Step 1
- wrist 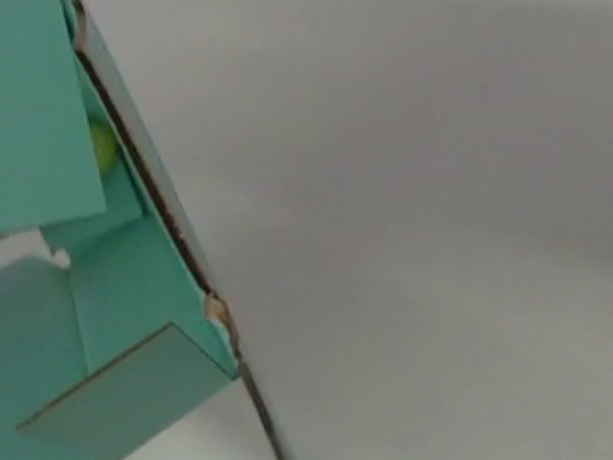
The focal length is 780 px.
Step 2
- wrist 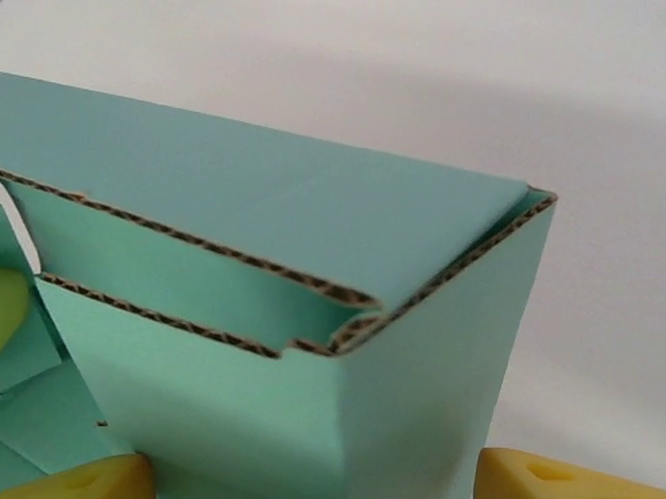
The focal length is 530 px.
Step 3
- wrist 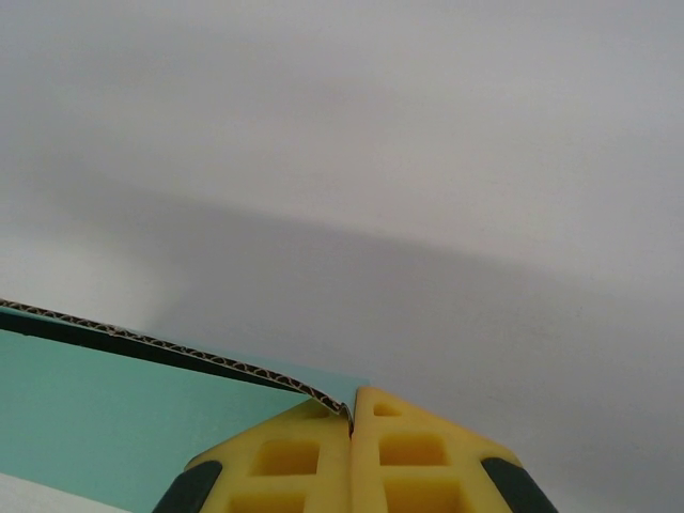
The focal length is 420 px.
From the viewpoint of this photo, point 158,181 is 0.281 m away.
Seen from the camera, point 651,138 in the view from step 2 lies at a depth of 0.295 m.
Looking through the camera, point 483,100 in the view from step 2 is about 0.330 m away.
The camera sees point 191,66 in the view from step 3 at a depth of 0.326 m.
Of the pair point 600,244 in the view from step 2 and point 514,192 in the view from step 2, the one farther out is point 600,244 in the view from step 2.
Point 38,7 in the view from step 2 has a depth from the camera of 0.491 m.
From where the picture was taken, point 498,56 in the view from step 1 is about 0.440 m away.
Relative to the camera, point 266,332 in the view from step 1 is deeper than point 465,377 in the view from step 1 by 0.069 m.
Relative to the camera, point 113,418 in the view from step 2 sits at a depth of 0.089 m.
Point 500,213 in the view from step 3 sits 0.235 m from the camera.
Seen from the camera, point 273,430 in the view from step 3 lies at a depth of 0.074 m.
